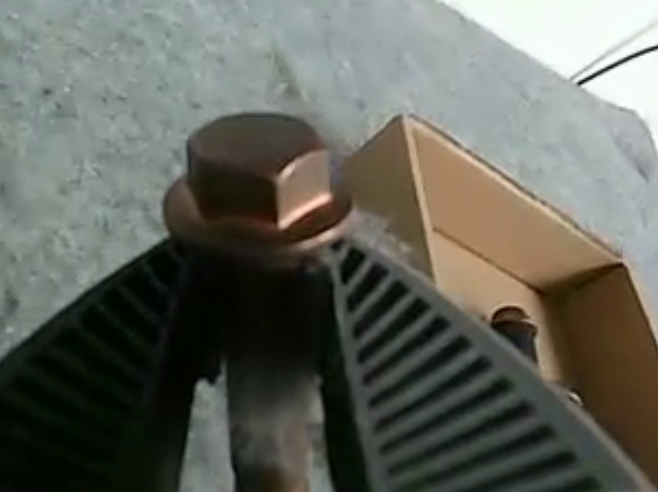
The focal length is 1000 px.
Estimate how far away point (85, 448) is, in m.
0.093
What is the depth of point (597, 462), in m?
0.086
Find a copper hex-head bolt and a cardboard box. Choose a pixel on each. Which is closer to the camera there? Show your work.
Copper hex-head bolt: pixel (258, 193), depth ≈ 10.2 cm
Cardboard box: pixel (495, 247), depth ≈ 44.0 cm
Compare the depths: 10.2 < 44.0
Answer: copper hex-head bolt
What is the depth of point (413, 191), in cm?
35.3
